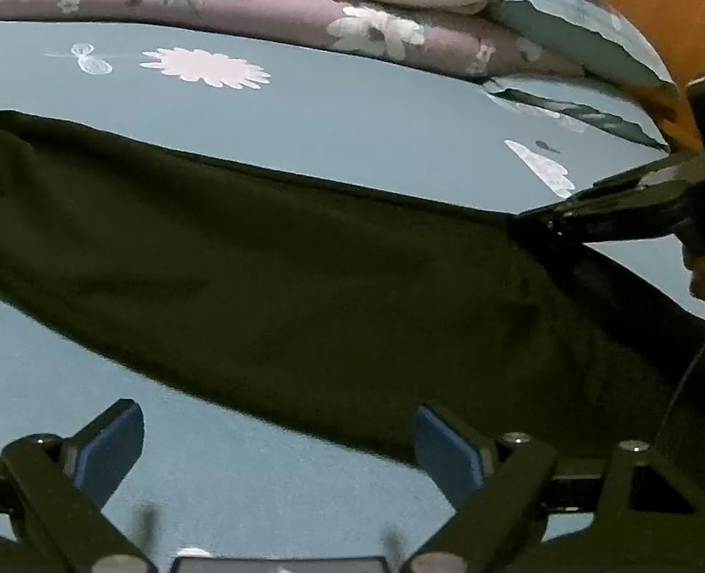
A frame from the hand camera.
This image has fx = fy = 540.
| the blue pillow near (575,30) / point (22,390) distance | 93 centimetres. |
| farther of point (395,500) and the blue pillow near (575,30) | The blue pillow near (575,30). |
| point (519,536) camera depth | 7 centimetres. |
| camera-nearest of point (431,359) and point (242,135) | Point (431,359). |
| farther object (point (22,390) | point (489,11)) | Point (489,11). |
